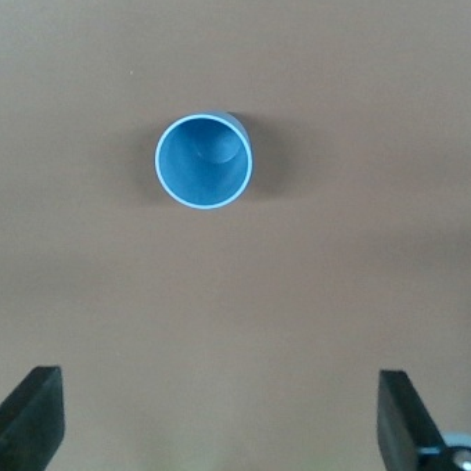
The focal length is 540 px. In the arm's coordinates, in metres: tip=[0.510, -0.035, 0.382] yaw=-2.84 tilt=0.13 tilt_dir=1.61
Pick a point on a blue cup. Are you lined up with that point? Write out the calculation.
Blue cup: at (204, 151)
Where the gripper would land: (259, 154)
Offset right in the picture ≈ -0.054 m
Offset up in the picture ≈ 0.003 m
Picture right, in the arm's axes = (cos(yaw), sin(yaw)) = (cos(-2.84), sin(-2.84)) = (-0.955, -0.297)
Picture up, in the arm's axes = (-sin(yaw), cos(yaw)) = (0.297, -0.955)
Move = offset right × picture right + offset up × picture up = -0.054 × (-0.955, -0.297) + 0.003 × (0.297, -0.955) = (0.052, 0.013) m
New position = tip + move = (0.510, -0.035) + (0.052, 0.013) = (0.562, -0.022) m
Length of the move = √(0.052² + 0.013²) = 0.054 m
Lined up (within 0.02 m)? 0.054 ≥ 0.02, so no
